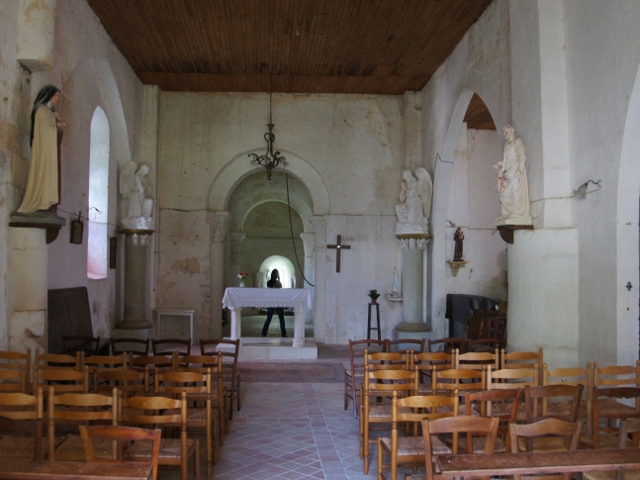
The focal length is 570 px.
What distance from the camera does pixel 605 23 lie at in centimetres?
551

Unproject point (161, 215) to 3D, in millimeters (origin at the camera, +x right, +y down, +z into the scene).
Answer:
(-3217, -502, 11463)

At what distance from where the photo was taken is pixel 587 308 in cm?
588

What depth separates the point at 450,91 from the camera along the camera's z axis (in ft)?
32.0

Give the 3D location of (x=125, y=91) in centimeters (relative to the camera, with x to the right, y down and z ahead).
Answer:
(-346, -263, 999)

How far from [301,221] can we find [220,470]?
47.3ft

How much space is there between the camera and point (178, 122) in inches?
456

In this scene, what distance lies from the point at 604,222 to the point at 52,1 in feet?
20.0

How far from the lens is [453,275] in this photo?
1181 cm

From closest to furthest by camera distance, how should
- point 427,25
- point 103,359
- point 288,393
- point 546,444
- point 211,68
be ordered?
point 546,444 < point 103,359 < point 288,393 < point 427,25 < point 211,68

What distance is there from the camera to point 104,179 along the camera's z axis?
9643 mm

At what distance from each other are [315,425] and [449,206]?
733 cm

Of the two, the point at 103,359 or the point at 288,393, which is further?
the point at 288,393

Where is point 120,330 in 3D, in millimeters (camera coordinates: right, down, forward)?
(-3510, 1581, 9896)

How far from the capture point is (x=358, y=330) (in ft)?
38.3

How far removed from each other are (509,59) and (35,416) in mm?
6554

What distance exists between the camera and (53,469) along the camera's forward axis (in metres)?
2.60

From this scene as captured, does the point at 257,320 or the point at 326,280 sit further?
the point at 257,320

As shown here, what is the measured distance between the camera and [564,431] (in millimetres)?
2918

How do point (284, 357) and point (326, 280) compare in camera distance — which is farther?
point (326, 280)

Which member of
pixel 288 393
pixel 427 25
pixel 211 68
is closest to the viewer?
pixel 288 393

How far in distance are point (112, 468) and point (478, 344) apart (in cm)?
678

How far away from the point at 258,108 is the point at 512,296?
707cm
